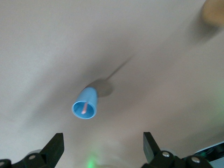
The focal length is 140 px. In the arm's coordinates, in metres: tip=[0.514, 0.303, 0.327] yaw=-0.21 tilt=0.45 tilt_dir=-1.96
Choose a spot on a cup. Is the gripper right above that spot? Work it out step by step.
Cup: pixel (84, 103)
Spot straight below the gripper: (116, 50)
Offset right in the picture ≈ -0.094 m
Offset up in the picture ≈ -0.140 m
Picture right, in the arm's axes = (cos(yaw), sin(yaw)) = (cos(-0.21), sin(-0.21)) = (0.978, -0.208)
Picture up, in the arm's axes = (-sin(yaw), cos(yaw)) = (0.208, 0.978)
Move = offset right · picture right + offset up · picture up = -0.094 · (0.978, -0.208) + (-0.140) · (0.208, 0.978) = (-0.121, -0.117) m
New position = tip + move = (0.514, 0.303) + (-0.121, -0.117) = (0.393, 0.186) m
Distance to move = √((-0.121)² + (-0.117)²) = 0.168 m
Lined up (within 0.02 m)? 0.168 ≥ 0.02, so no
